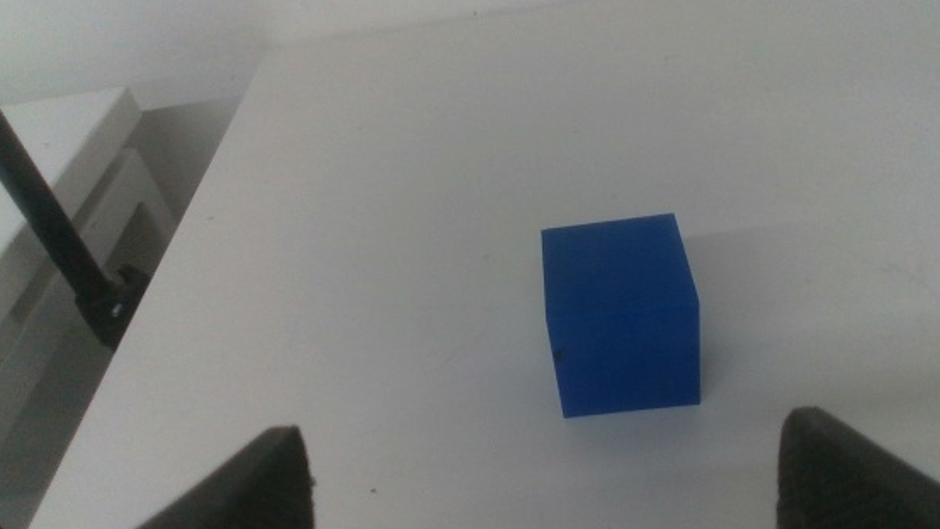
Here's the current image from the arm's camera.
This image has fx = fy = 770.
[request] Which way is the dark pole at <109, 300> from the gripper, left or right?
[reply] Left
[request] Is the target, the blue cube at <622, 308>, left or right of where the fingers are?
[reply] Right
[request] Distance from the jaw tips to the blue cube at <622, 308> along the approach axis in mm?
[reply] 113 millimeters
[request] Along the approach direction, how far is the dark pole at <109, 300> past the fingertips in mm?
[reply] 309 millimeters
